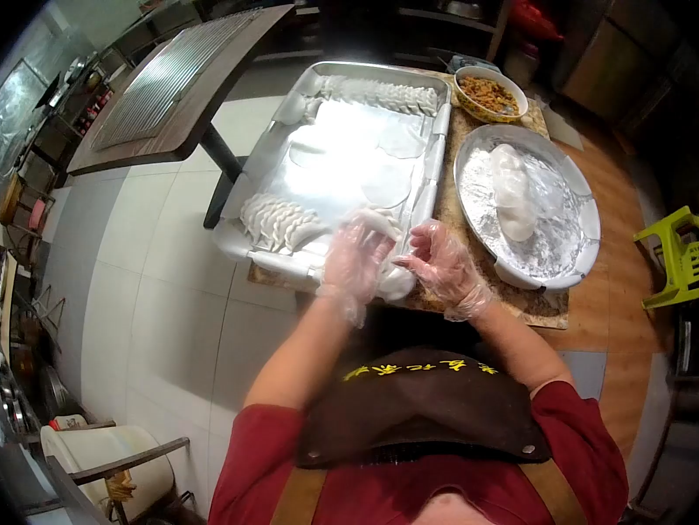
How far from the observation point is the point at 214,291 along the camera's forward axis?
1.016 metres

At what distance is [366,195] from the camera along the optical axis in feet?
1.768

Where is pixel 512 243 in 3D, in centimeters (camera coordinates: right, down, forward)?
(33.8, -4.3, 48.3)

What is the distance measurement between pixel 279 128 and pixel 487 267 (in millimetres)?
561

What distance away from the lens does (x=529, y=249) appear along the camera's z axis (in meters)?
0.475

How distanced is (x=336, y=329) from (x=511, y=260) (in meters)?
0.384

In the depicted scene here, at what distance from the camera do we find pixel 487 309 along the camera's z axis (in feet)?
1.088

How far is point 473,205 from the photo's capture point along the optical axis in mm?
482

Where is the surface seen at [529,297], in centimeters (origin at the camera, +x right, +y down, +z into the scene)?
(36.6, 6.7, 45.4)

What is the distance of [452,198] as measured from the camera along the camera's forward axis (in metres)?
0.516

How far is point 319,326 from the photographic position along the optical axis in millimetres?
340

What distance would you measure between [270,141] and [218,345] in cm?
81.2

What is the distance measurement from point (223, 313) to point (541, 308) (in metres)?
1.069

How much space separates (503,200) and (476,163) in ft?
0.338

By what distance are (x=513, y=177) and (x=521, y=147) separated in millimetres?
188

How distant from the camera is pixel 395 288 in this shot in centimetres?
43.5

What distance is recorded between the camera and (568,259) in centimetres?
46.2

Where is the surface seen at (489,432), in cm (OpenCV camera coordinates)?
(12.8, 15.3, 18.4)
